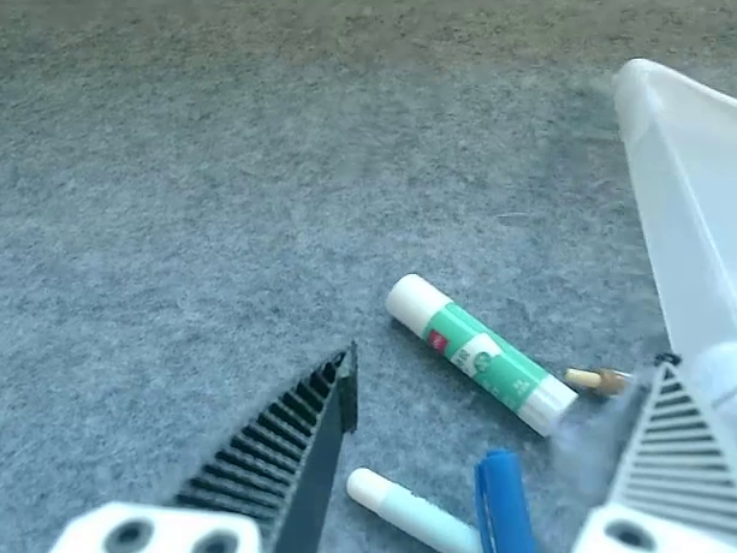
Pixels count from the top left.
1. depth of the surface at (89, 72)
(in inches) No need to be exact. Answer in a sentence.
The camera is 14in from the surface at (89, 72).
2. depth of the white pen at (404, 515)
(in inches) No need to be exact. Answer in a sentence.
The camera is 7in from the white pen at (404, 515).
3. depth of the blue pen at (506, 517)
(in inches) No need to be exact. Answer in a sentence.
The camera is 7in from the blue pen at (506, 517).
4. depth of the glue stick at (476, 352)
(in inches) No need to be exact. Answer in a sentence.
The camera is 8in from the glue stick at (476, 352).
